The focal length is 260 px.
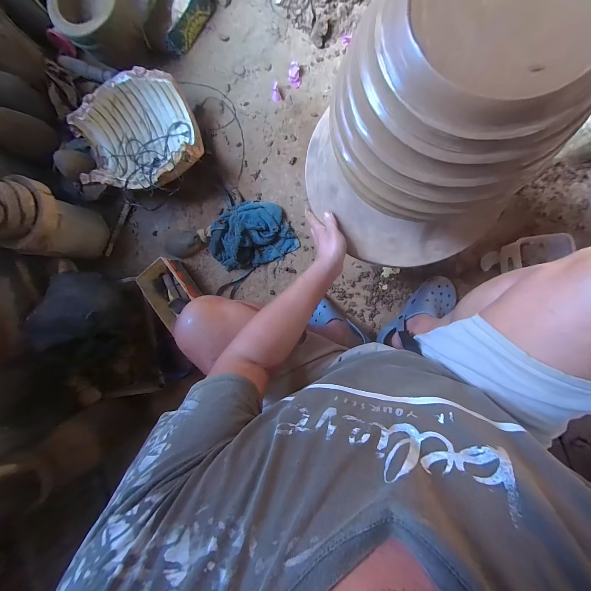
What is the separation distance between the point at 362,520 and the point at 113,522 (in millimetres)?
170

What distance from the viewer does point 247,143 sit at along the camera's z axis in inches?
32.97

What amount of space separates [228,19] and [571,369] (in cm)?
122.8

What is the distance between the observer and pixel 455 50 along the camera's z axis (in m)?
0.22

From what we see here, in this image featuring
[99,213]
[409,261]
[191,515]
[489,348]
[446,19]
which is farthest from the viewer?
[99,213]

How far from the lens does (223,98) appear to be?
838 mm

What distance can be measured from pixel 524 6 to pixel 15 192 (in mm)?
1008

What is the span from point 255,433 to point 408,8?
0.40 m

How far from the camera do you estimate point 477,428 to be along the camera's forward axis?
0.25 meters

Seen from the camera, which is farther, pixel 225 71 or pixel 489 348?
pixel 225 71

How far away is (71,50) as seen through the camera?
83.1 cm

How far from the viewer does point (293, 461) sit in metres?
0.22

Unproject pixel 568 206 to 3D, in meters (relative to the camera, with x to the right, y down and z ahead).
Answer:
(0.756, -0.247, 0.712)

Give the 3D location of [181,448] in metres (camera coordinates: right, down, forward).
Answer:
(-0.104, 0.139, 0.235)

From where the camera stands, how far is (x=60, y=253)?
2.589ft

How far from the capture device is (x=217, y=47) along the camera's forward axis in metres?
0.83

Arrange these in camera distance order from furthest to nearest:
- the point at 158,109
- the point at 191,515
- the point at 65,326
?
the point at 158,109 → the point at 65,326 → the point at 191,515

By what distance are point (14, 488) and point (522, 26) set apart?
1263mm

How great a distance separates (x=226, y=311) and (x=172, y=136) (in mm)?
727

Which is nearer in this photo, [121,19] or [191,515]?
[191,515]

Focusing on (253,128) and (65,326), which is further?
(253,128)

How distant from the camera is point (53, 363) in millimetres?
719

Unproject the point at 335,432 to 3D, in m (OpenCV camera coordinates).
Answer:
(0.038, 0.130, 0.243)
